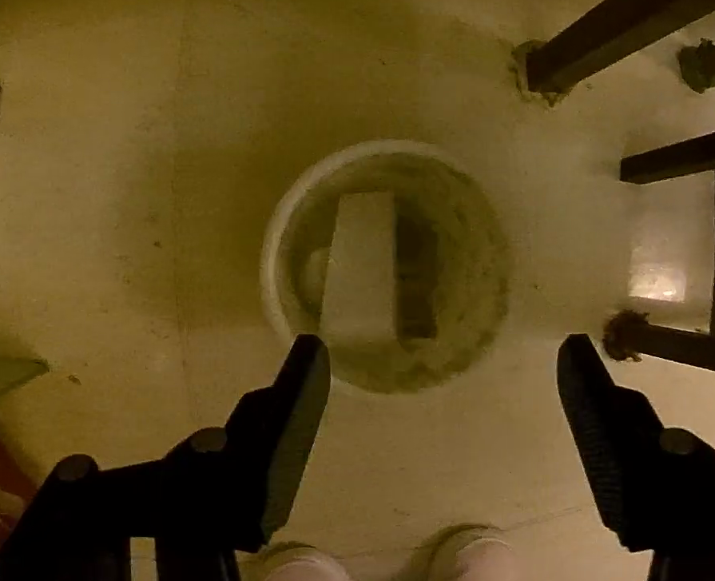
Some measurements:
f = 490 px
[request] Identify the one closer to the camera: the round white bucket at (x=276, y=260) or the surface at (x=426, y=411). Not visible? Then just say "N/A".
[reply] the round white bucket at (x=276, y=260)
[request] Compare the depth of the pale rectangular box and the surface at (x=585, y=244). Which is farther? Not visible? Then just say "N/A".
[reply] the surface at (x=585, y=244)
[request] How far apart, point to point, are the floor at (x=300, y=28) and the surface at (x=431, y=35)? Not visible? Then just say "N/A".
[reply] about 13.7cm
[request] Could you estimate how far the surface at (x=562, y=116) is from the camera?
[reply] about 48.2cm
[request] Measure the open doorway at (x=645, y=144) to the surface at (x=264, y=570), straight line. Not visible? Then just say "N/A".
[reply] N/A
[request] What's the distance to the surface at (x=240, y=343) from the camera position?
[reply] about 45.7cm
